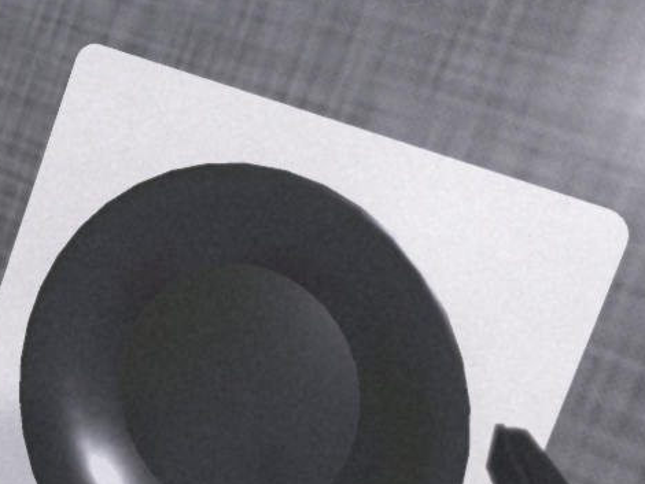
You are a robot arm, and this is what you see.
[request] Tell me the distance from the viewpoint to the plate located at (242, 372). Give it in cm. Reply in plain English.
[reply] Along the camera's viewing axis, the plate located at (242, 372) is 22 cm out.
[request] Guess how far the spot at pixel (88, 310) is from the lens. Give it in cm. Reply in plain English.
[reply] The range from the camera to the spot at pixel (88, 310) is 22 cm.
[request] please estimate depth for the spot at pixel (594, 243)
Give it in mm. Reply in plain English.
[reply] Looking through the camera, the spot at pixel (594, 243) is about 197 mm away.
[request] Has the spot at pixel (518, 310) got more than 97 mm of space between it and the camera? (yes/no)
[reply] Yes
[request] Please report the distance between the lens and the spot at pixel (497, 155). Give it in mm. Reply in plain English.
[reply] Looking through the camera, the spot at pixel (497, 155) is about 203 mm away.
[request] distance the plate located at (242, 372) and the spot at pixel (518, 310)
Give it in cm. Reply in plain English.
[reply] The estimated distance from the spot at pixel (518, 310) to the plate located at (242, 372) is 10 cm.
